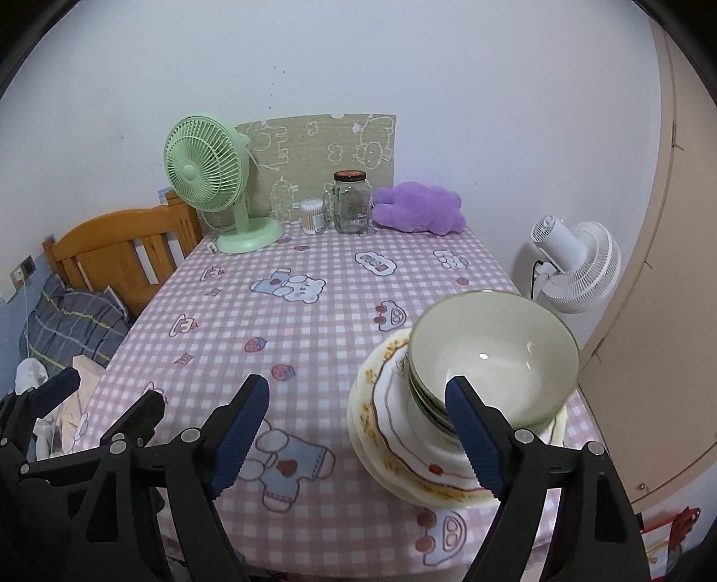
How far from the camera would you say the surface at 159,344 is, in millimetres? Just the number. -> 357
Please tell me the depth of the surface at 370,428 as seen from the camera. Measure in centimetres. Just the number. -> 21.6
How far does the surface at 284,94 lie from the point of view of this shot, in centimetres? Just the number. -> 49.9
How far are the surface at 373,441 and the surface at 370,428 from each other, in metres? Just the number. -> 0.012
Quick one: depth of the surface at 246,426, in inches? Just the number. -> 3.5
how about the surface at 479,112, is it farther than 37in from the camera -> no
